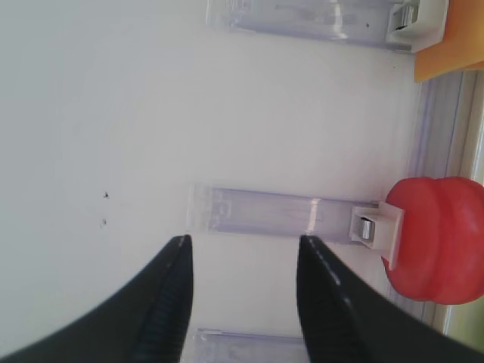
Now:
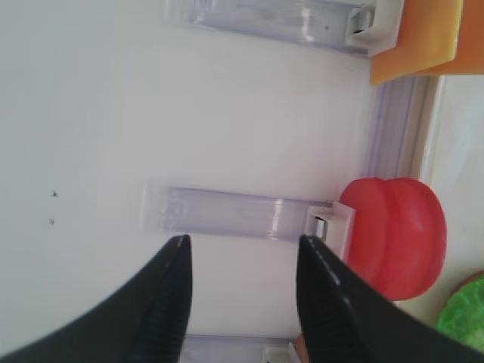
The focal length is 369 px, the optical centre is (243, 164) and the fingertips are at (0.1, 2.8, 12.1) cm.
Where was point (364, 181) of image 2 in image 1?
[412, 181]
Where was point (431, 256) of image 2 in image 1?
out of view
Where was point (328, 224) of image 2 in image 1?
[375, 225]
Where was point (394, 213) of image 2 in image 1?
[446, 214]
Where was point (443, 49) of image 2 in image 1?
out of view
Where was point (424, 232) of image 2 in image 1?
[479, 233]
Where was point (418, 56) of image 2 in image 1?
[466, 50]
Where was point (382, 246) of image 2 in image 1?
[435, 248]
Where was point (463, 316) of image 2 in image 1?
out of view
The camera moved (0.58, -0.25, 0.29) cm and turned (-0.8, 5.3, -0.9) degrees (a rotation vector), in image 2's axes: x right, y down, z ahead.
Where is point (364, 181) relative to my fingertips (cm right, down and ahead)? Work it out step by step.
Match in image 1: (412, 181)
Lens distortion: small
Without the rotation = (412, 181) rotated by (0.8, -5.3, 0.9) degrees = (372, 178)
Shift in x = 372 - 364 = 8 px, too small to triangulate
Depth ≈ 24.8 cm
Right of the camera = (x - centre x) × depth / focal length = (364 - 243) × 24.8 / 369 = 8.1 cm
Down from the camera = (y - centre y) × depth / focal length = (181 - 164) × 24.8 / 369 = 1.1 cm
Offset = (right, down, depth) - fingertips = (8.1, 1.1, 24.8) - (0.1, 2.8, 12.1) = (8.0, -1.7, 12.7) cm
Between the fingers? no
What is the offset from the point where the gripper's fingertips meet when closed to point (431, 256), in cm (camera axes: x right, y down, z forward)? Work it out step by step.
Match in image 1: out of view, so can't triangulate
Depth ≈ 22.1 cm
Right of the camera ≈ 11.1 cm
Down from the camera ≈ 5.4 cm
Offset = (right, down, depth) - fingertips = (11.1, 5.4, 22.1) - (0.1, 2.8, 12.1) = (11.0, 2.6, 10.0) cm
Between the fingers? no
